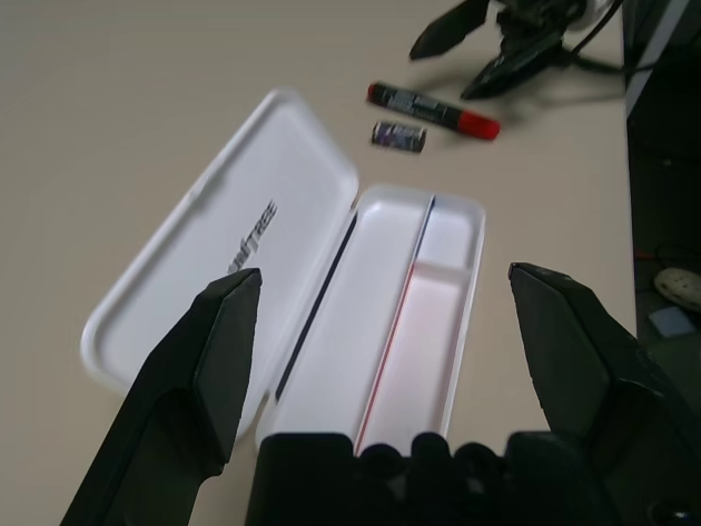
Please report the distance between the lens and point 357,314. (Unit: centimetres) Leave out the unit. 25.6
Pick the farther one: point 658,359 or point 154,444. point 658,359
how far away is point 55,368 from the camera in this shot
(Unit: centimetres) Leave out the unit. 24.1
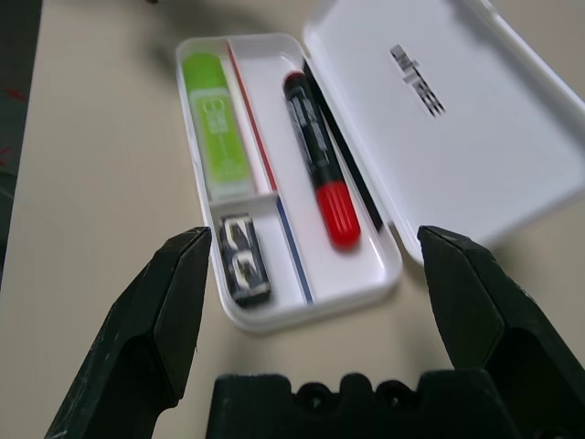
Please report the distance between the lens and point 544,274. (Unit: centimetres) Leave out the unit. 18.7
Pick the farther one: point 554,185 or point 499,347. point 554,185
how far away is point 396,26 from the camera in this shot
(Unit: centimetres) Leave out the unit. 20.4
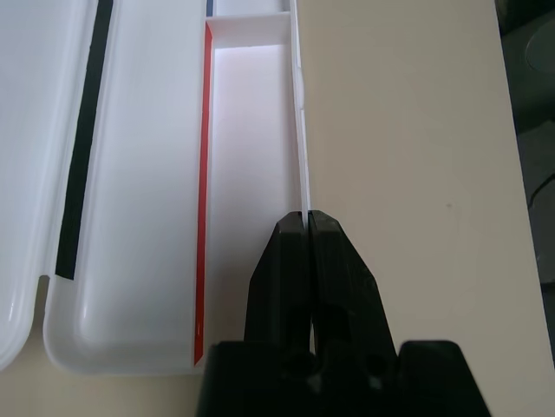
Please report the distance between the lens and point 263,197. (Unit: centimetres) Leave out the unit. 13.8
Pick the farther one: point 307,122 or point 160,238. point 307,122
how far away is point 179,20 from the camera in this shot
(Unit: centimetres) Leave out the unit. 15.3
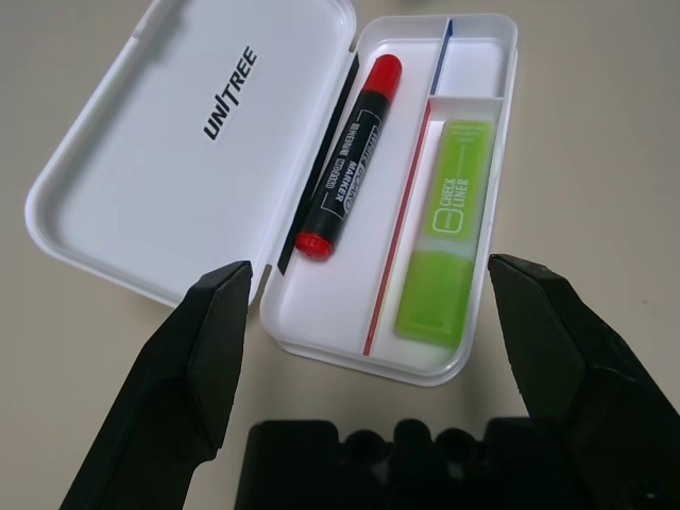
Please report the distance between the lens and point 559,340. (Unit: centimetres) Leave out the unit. 8.4
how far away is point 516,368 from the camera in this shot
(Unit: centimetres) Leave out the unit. 10.3
